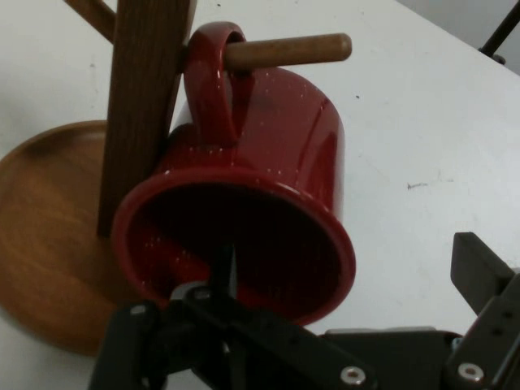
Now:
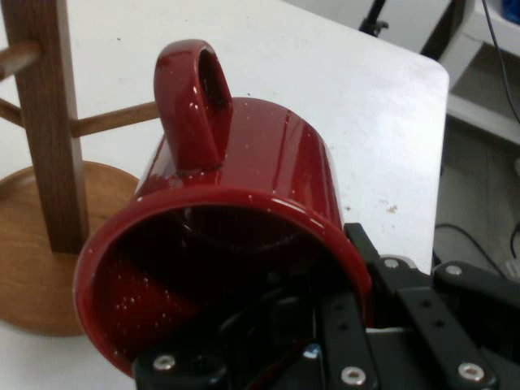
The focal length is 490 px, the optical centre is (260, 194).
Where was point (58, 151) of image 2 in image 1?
[152, 86]
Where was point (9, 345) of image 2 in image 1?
[10, 351]
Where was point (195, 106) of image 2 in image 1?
moved
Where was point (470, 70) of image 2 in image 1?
out of view
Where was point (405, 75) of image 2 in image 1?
out of view
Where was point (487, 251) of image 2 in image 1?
out of view
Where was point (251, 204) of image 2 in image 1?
moved
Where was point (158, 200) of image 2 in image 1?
moved
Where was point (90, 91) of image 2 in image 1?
hidden
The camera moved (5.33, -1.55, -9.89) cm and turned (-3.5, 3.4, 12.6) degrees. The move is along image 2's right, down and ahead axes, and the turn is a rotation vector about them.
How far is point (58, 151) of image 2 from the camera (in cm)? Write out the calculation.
In image 1: (152, 86)
Lens distortion: small
With the camera's turn undone = (152, 86) rotated by (3.5, -3.4, -12.6) degrees = (94, 83)
Disparity in y = 83 - 151 = -68 px
Pixels from centre = 83 - 194 = -111 px
Depth = (focal length * move down - pixels from centre * move ahead) / disparity = (490 * (-1.55) - (-111) * (-9.89)) / (-68) = (-759.5 - 1097.79) / (-68) = -1857.29 / (-68) = 27.3 cm
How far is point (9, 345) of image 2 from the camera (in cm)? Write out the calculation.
In image 1: (10, 351)
Lens distortion: small
With the camera's turn undone = (10, 351) rotated by (3.5, -3.4, -12.6) degrees = (16, 377)
Disparity in y = 377 - 345 = 32 px
Pixels from centre = 377 - 194 = 183 px
Depth = (focal length * move down - pixels from centre * move ahead) / disparity = (490 * (-1.55) - 183 * (-9.89)) / 32 = (-759.5 - (-1809.87)) / 32 = 1050.37 / 32 = 32.8 cm
